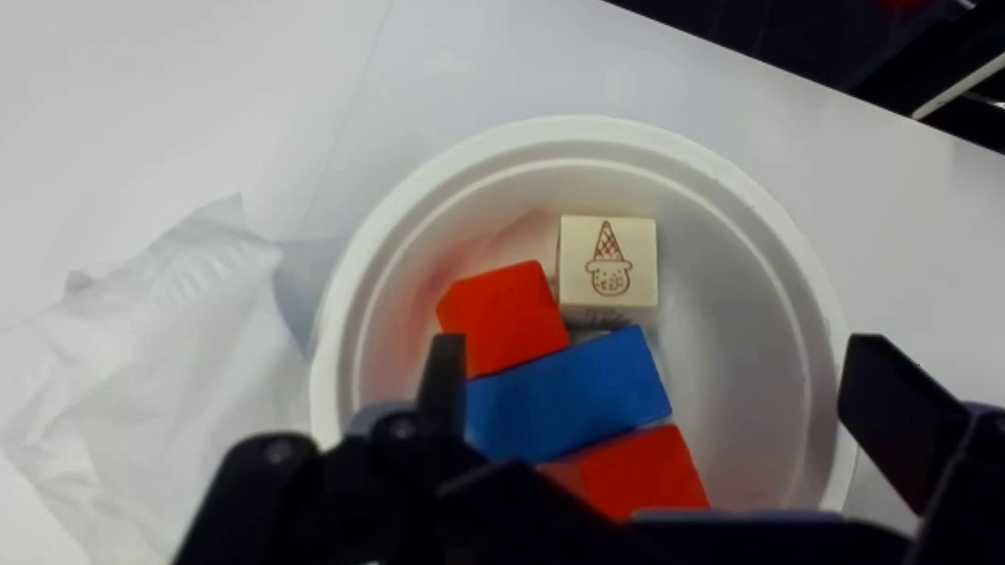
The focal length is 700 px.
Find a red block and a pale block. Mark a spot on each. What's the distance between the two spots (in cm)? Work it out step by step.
Red block: at (505, 316), depth ≈ 21.6 cm
Pale block: at (610, 270), depth ≈ 22.2 cm
Gap in the image plane ≈ 3.6 cm
Depth gap = 22.2 − 21.6 = 0.6 cm
Straight-line distance = √(gap in the image plane² + depth gap²) = √(3.6² + 0.6²) = 3.6 cm
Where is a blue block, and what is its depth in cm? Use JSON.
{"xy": [572, 396], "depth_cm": 21.1}
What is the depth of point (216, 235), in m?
0.180
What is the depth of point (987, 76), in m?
0.255
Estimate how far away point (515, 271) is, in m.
0.220
